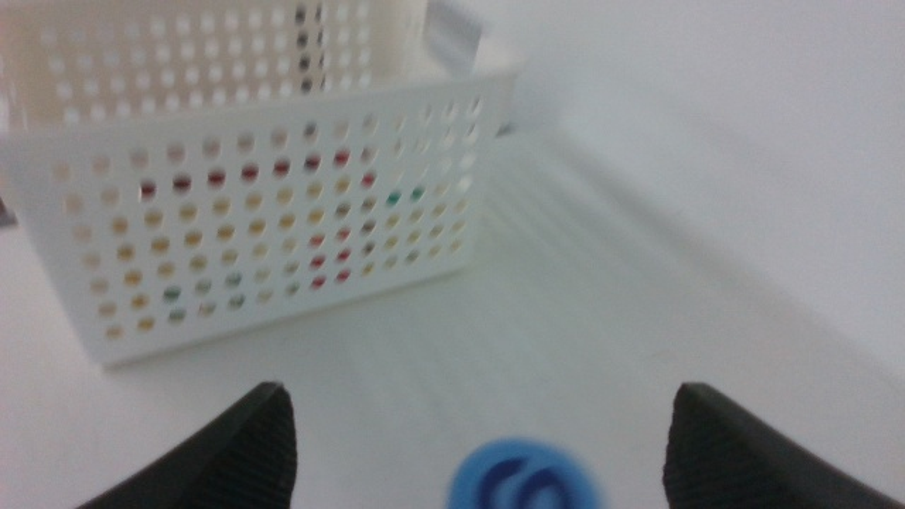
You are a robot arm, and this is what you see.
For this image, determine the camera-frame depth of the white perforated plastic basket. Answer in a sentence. The white perforated plastic basket sits about 298 mm away.
